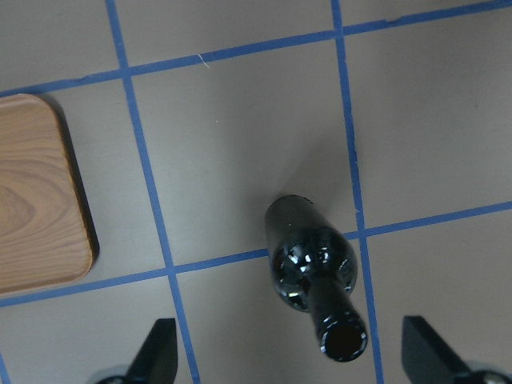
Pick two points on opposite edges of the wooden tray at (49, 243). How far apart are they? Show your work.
Actual size ≈ 21.6 cm
Edge pixels: (48, 105), (48, 284)
Size in pixels = 284 − 105 = 179 px
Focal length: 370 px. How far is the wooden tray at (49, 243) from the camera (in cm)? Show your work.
Depth = focal length × actual size ÷ size in pixels = 370 × 21.6 ÷ 179 = 44.6 cm
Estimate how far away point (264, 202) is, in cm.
44.9
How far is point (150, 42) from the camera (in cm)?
40.9
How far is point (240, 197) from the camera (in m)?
0.447
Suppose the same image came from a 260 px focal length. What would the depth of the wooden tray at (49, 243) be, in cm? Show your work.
Depth = focal length × actual size ÷ size in pixels = 260 × 21.6 ÷ 179 = 31.4 cm
